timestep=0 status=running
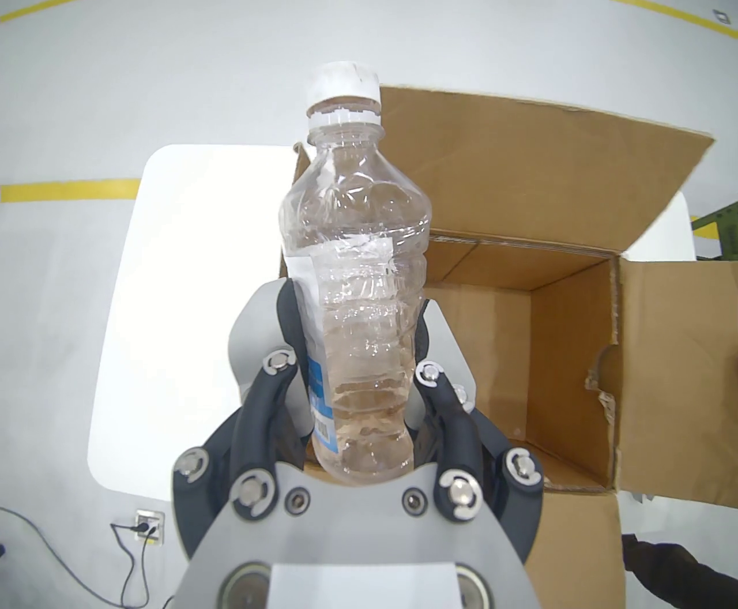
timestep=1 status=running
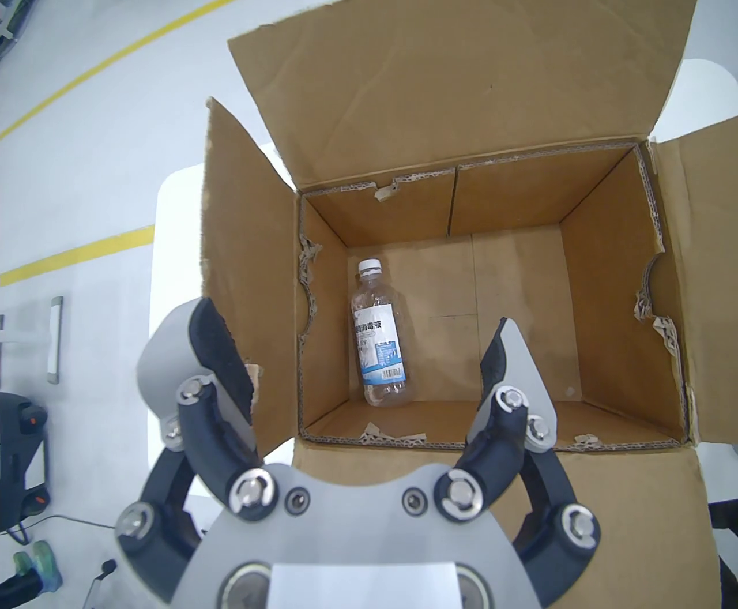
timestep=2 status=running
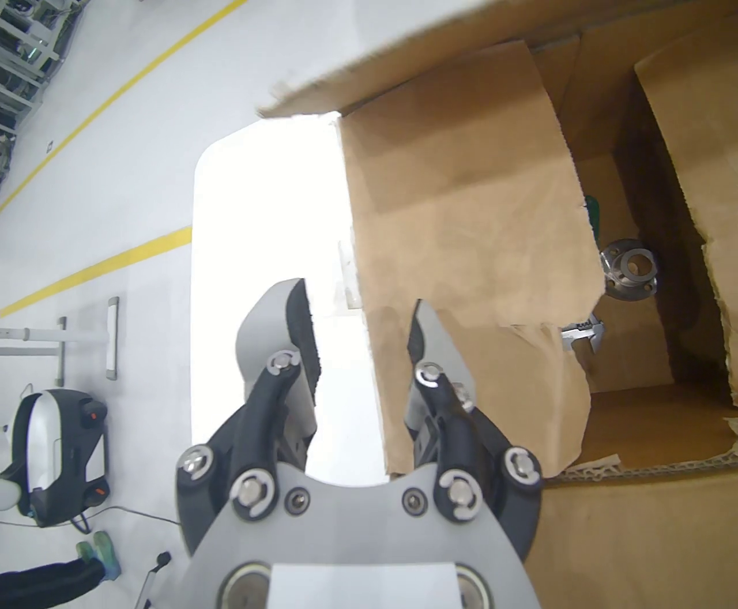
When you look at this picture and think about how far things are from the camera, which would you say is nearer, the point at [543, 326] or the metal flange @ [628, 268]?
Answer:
the point at [543, 326]
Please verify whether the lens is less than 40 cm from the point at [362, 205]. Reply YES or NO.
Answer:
YES
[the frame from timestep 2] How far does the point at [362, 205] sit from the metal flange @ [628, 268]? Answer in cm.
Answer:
25.9 cm
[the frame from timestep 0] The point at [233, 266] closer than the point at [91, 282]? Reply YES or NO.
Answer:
YES
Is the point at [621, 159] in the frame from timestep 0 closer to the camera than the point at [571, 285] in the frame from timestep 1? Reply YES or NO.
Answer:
YES
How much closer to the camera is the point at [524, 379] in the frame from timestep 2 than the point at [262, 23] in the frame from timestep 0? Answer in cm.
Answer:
114.9 cm
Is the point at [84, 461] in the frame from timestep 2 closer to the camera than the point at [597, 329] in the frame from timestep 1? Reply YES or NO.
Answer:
NO
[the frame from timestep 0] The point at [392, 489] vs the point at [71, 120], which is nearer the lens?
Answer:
the point at [392, 489]
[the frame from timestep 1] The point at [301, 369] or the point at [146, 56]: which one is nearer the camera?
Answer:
the point at [301, 369]
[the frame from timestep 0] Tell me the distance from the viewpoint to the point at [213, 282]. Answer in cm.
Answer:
44.3 cm
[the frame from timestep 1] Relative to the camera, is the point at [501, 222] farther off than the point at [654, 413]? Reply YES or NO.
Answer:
YES
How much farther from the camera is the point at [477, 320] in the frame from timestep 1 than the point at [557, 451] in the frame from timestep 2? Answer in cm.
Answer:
23.6 cm
